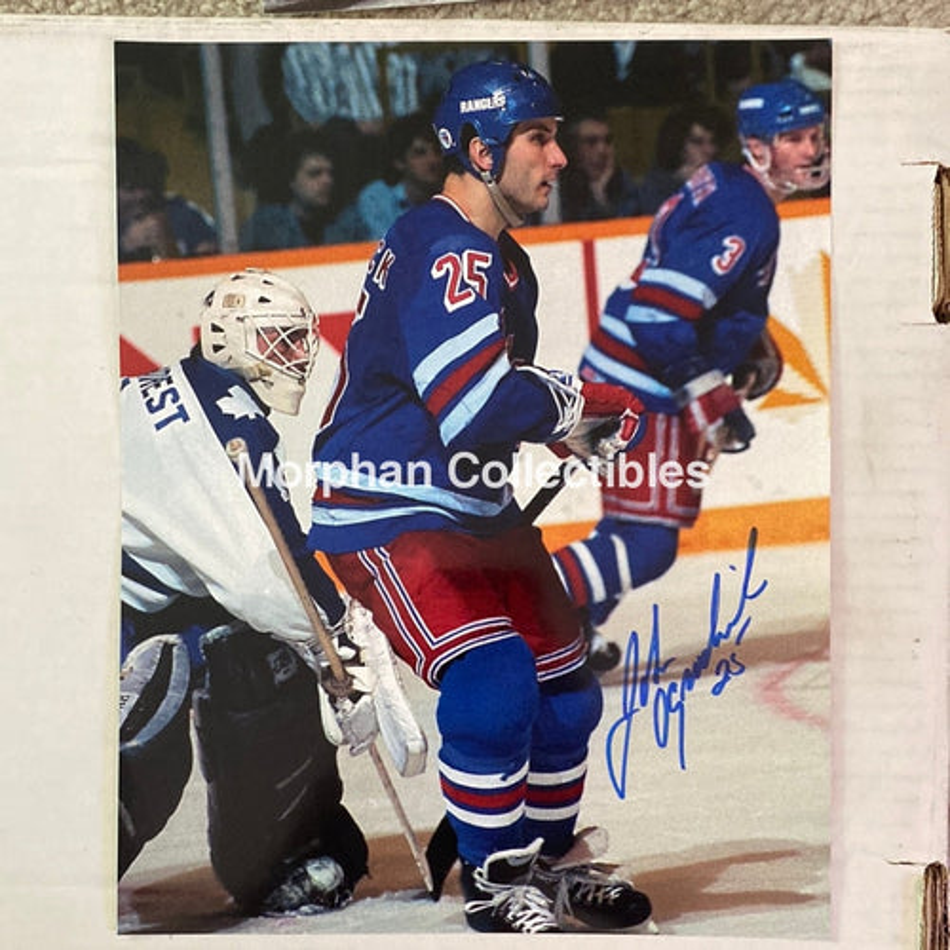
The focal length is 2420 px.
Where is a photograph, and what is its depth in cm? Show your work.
Position in the image: (475, 483)
Endpoints: (475, 931), (483, 35)
Apparent span = √((483 - 475)² + (931 - 35)²) = 896 px
Physical span ≈ 25.4 cm
Distance = focal length × physical span / apparent span = 2420 × 25.4 / 896 = 68.6 cm
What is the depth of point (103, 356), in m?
0.687
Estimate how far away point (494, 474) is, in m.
0.686
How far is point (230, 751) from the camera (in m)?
0.690
